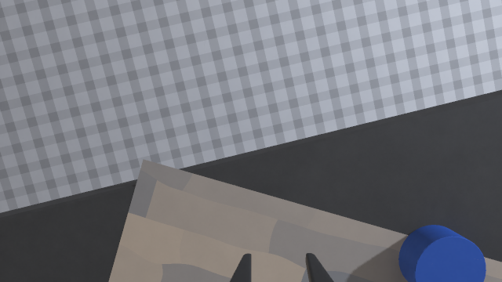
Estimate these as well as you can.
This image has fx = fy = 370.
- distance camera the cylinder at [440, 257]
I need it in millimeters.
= 268
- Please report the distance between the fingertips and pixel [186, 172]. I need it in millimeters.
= 140
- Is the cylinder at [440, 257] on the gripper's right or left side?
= right
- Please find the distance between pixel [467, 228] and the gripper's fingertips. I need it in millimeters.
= 215
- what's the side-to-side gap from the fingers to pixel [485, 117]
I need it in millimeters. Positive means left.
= -170
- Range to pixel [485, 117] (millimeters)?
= 287
